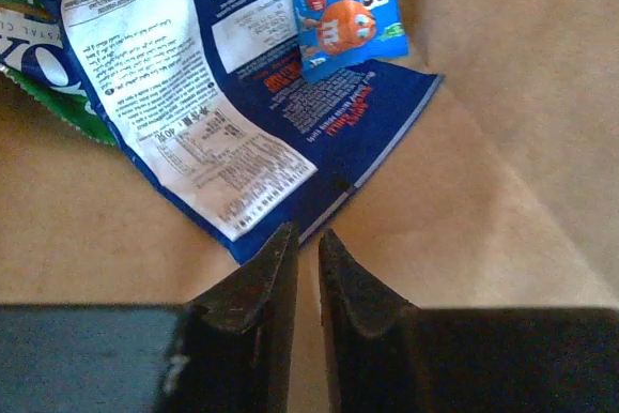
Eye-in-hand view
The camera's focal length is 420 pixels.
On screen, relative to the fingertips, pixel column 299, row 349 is lower.
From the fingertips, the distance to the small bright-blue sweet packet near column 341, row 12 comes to 13.2 cm.
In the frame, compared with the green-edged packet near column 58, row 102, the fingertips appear lower.
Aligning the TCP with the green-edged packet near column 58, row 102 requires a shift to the left.
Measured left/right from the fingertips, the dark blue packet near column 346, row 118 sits 1.9 cm to the right.
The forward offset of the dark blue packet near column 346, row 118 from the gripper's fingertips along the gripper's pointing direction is 8.5 cm.
